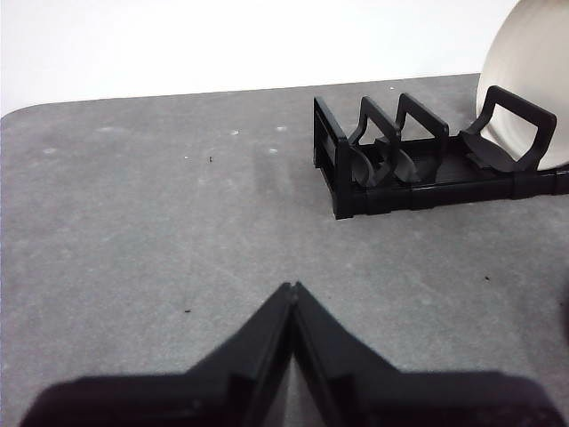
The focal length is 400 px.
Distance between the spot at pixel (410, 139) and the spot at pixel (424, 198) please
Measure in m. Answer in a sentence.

Measured point to point, the spot at pixel (410, 139) and the spot at pixel (424, 198) are 0.164 m apart.

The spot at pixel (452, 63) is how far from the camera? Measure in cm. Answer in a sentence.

Looking through the camera, the spot at pixel (452, 63) is about 75.3 cm away.

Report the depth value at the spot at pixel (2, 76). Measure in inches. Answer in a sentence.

From the viewpoint of this photo, the spot at pixel (2, 76) is 27.1 in away.

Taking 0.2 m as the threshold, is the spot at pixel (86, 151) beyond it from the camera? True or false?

true

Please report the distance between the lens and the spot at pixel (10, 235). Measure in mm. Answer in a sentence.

The camera sees the spot at pixel (10, 235) at a depth of 381 mm.

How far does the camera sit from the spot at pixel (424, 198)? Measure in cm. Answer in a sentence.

From the viewpoint of this photo, the spot at pixel (424, 198) is 38.5 cm away.

